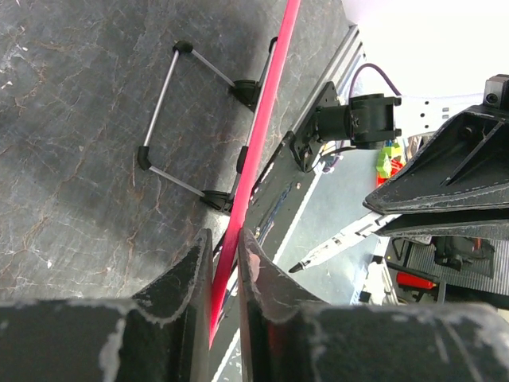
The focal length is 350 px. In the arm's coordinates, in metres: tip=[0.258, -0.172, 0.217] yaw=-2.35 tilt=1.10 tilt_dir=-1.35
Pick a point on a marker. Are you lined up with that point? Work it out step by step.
Marker: pixel (355, 232)
Spot straight below the gripper: (46, 209)
Error right in the image ≈ 0.067 m
Error up in the image ≈ -0.004 m
Image right, in the arm's axes = (cos(yaw), sin(yaw)) = (cos(-2.35), sin(-2.35)) = (-0.703, -0.711)
Image up, in the arm's axes = (-sin(yaw), cos(yaw)) = (0.711, -0.703)
Move = error right · image right + error up · image up = 0.067 · (-0.703, -0.711) + (-0.004) · (0.711, -0.703) = (-0.050, -0.045) m
Goal = tip + move = (0.258, -0.172) + (-0.050, -0.045) = (0.208, -0.217) m
Length of the move = √((-0.050)² + (-0.045)²) = 0.067 m
Lined up (within 0.02 m)? 0.067 ≥ 0.02, so no
